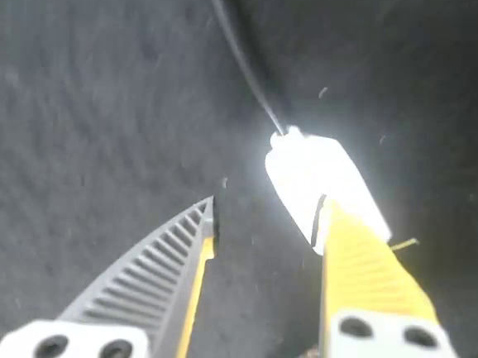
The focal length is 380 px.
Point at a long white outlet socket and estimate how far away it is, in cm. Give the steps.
Pixel: (319, 179)
Endpoints: (287, 210), (359, 172)
Apparent size = sqrt((359 - 287)**2 + (210 - 172)**2) = 81 px
Actual size ~ 3.4 cm
Distance = focal length * actual size / apparent size = 380 * 3.4 / 81 = 16.0 cm
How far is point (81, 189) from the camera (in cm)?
15.1
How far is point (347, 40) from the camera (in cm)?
12.8
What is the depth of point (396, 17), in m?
0.126
